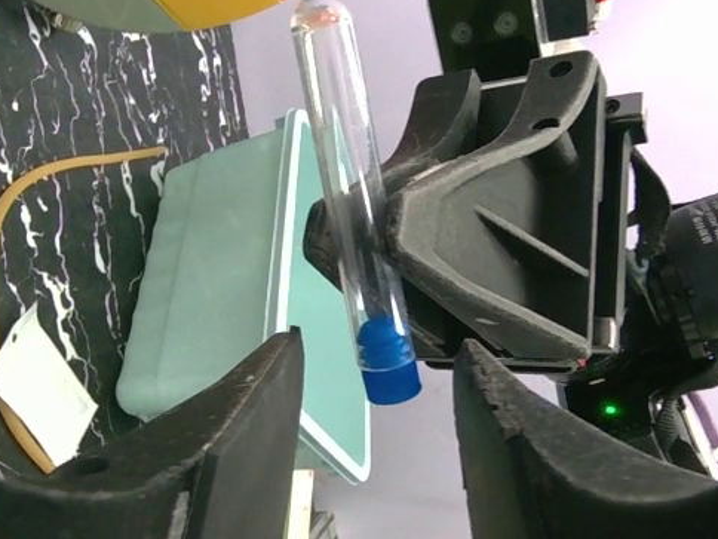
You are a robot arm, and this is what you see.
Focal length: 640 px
Would you say point (52, 110) is behind point (156, 92), depth-wise, from the camera's view?
Answer: nope
Find the distance between point (611, 214) and the camera. A rough figure will do.
Answer: 8 in
What's the range from the camera to point (392, 270)? A rough figure will do.
Answer: 5 in
In this picture, how far from the camera is point (347, 515)? A rough figure will do.
Answer: 34 in
